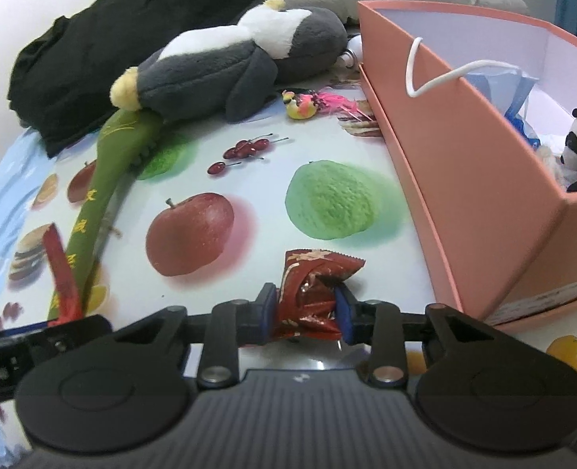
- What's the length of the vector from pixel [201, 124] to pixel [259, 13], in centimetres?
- I'd say 16.9 centimetres.
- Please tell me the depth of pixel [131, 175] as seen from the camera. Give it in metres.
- Roughly 0.304 metres.
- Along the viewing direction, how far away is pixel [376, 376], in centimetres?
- The camera is 5.7 centimetres from pixel [376, 376].
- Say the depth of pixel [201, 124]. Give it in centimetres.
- 33.9 centimetres, roughly.
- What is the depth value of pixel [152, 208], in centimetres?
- 26.2 centimetres or so.
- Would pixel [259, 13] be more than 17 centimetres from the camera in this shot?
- yep
